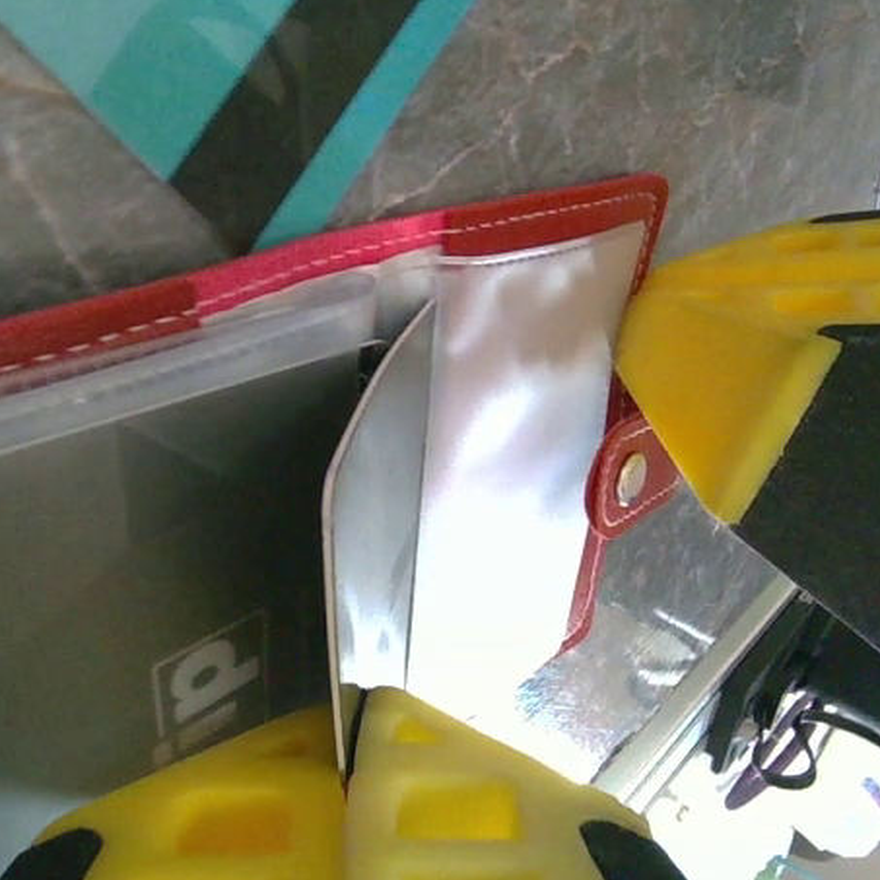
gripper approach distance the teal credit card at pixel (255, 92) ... 1.4 centimeters.
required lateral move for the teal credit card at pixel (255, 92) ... Left.
